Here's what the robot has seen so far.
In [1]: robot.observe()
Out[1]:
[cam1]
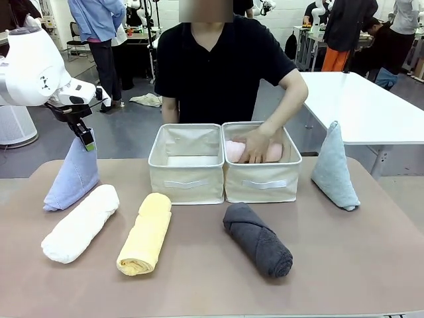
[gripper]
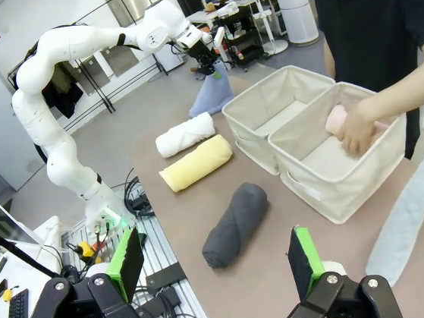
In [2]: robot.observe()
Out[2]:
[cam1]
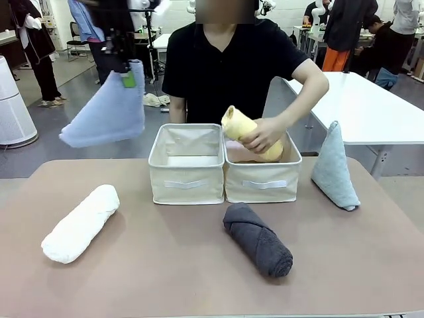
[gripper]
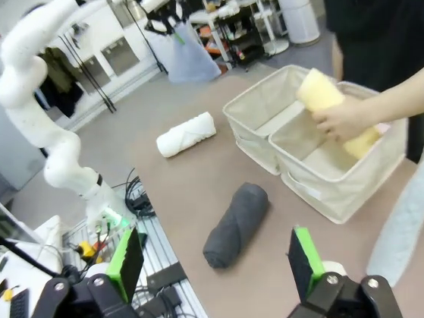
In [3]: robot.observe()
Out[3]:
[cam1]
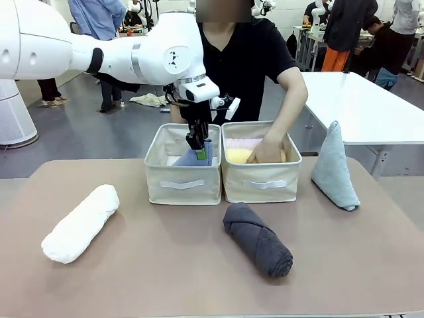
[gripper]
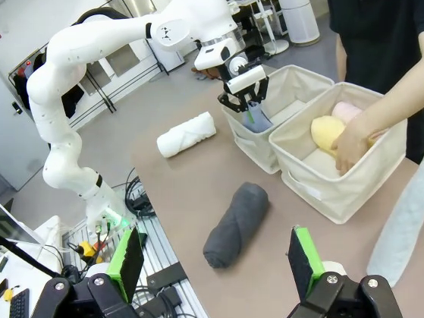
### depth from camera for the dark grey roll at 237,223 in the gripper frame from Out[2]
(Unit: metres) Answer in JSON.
{"estimate_m": 0.58}

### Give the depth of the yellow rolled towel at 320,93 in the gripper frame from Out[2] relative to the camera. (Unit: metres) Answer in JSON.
{"estimate_m": 0.55}

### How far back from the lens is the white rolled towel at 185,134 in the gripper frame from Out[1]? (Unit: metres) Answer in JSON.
{"estimate_m": 0.93}

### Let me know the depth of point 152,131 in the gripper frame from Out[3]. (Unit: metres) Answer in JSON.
{"estimate_m": 1.17}

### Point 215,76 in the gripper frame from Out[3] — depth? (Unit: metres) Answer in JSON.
{"estimate_m": 3.39}

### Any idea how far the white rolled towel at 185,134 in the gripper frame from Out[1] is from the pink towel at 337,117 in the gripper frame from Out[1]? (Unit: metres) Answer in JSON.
{"estimate_m": 0.50}

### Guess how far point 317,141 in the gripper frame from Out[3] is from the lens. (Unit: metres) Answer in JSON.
{"estimate_m": 0.69}

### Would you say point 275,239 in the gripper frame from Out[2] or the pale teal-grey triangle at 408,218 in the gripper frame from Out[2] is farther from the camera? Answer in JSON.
{"estimate": "point 275,239 in the gripper frame from Out[2]"}

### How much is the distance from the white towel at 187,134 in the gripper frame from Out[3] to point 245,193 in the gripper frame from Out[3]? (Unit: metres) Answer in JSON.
{"estimate_m": 0.38}

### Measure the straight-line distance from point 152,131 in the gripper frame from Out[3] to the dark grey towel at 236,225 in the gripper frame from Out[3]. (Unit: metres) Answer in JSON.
{"estimate_m": 0.72}

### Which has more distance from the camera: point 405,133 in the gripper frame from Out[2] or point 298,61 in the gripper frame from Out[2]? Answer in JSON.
{"estimate": "point 298,61 in the gripper frame from Out[2]"}

